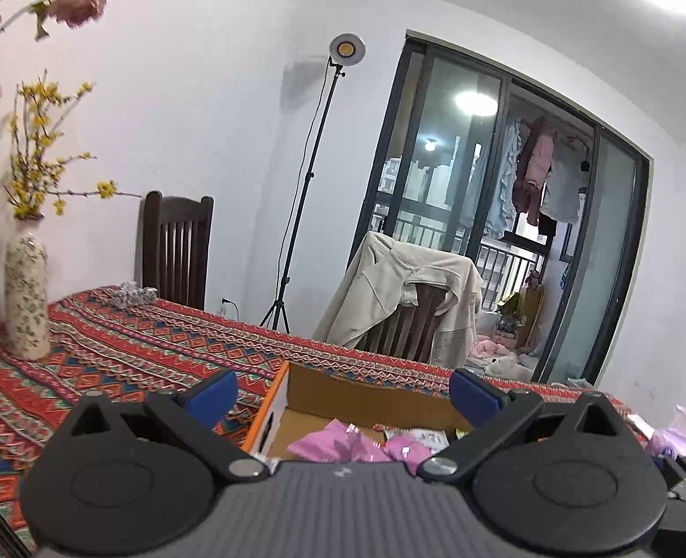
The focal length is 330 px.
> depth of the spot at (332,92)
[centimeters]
It's about 162.0 cm away.
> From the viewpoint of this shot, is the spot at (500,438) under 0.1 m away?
yes
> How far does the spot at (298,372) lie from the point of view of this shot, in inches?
It's roughly 16.4 in from the lens.
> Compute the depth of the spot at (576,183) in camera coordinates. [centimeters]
Roughly 257.4 cm.
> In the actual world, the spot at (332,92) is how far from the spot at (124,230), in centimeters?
138.5 cm
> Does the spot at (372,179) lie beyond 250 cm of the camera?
no
